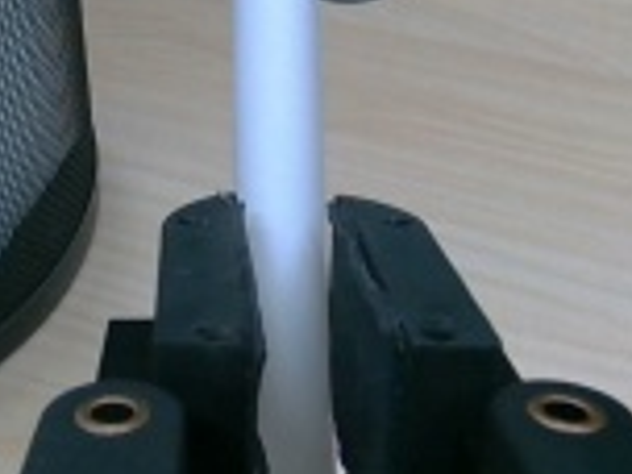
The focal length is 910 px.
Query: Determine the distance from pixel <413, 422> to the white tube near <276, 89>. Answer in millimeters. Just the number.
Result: 46
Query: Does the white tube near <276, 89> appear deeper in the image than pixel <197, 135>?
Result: no
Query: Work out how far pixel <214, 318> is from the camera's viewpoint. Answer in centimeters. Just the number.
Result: 7.8
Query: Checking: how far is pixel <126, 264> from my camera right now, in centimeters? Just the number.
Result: 29.7
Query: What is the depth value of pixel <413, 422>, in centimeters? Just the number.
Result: 7.7
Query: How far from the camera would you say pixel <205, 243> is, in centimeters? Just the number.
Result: 9.0
